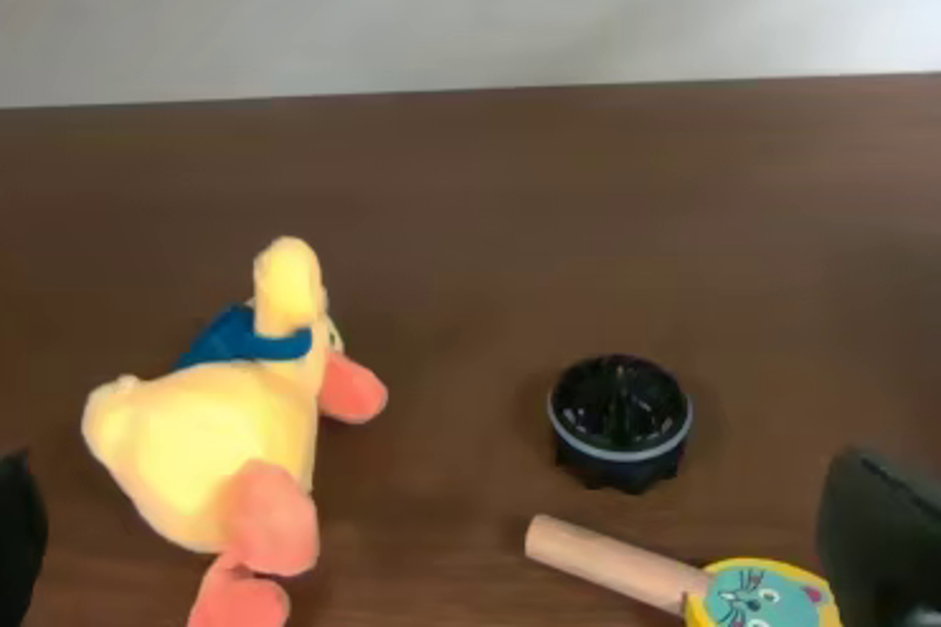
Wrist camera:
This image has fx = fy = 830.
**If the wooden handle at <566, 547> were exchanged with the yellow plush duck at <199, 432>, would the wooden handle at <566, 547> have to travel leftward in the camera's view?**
yes

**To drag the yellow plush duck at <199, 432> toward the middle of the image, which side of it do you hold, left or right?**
right

